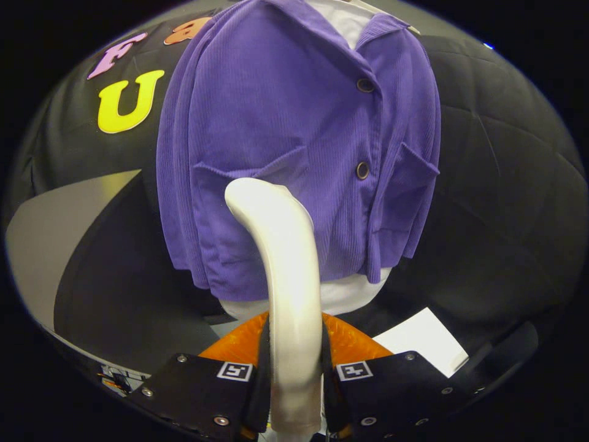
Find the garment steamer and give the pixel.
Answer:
(289, 270)

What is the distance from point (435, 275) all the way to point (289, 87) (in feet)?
2.627

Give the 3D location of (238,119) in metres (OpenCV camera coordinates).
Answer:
(-0.061, -0.128, 0.183)

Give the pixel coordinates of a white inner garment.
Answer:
(347,293)

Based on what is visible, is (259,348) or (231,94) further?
(231,94)

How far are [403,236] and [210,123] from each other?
347mm

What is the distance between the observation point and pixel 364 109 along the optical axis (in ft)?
0.606

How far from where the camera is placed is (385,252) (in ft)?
1.029

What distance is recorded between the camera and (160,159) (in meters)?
0.189

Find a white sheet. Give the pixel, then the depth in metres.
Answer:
(424, 344), 0.397 metres

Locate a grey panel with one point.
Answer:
(56, 245)

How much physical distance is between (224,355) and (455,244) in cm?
73.4

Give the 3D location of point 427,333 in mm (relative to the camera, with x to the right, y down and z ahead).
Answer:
(452, 432, 438)

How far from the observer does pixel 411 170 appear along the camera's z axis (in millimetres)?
216

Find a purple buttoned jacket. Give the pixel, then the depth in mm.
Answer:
[289, 141], 206 mm

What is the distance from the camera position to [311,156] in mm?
216

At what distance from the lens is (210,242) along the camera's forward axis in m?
0.236

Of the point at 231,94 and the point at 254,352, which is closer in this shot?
the point at 254,352

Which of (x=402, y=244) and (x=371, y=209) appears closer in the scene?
(x=371, y=209)

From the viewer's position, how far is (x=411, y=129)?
0.205m

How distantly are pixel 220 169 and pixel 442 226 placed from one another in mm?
706

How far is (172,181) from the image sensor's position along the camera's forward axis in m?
0.210
